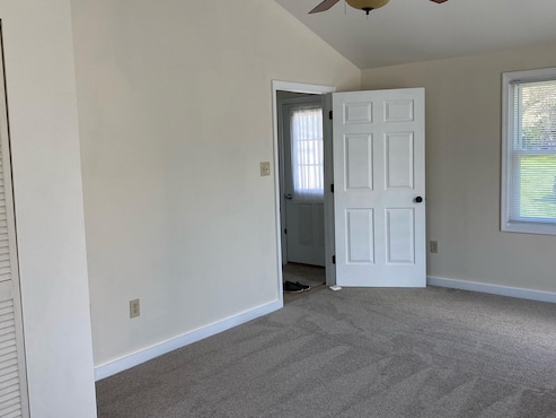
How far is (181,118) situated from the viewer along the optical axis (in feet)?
11.7

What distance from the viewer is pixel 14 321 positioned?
1.97 m

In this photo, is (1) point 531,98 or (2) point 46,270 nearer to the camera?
(2) point 46,270

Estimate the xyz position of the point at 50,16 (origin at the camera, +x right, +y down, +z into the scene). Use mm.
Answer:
(-943, -796, 1989)

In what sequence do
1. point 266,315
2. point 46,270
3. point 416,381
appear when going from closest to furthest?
point 46,270
point 416,381
point 266,315

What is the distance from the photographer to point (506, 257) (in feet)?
15.5

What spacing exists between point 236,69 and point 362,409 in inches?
105

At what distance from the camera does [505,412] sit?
8.93 ft

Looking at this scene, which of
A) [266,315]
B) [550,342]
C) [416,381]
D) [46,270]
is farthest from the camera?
[266,315]

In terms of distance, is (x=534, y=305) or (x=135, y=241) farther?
(x=534, y=305)

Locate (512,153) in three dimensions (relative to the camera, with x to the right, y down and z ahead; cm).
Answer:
(214, -51, 460)

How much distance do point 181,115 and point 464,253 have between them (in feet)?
10.2

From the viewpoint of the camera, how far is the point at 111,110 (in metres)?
3.12

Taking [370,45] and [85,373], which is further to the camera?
[370,45]

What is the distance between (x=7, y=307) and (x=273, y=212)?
273 centimetres

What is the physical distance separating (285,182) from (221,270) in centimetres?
248

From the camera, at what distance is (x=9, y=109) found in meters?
1.91

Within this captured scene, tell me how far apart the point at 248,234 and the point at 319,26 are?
205cm

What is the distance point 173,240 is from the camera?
3.59m

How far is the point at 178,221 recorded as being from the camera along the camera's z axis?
3621 mm

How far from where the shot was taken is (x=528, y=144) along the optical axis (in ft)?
14.9

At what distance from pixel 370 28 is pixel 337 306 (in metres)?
2.54

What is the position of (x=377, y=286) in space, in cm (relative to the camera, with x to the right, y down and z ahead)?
(101, 79, 511)
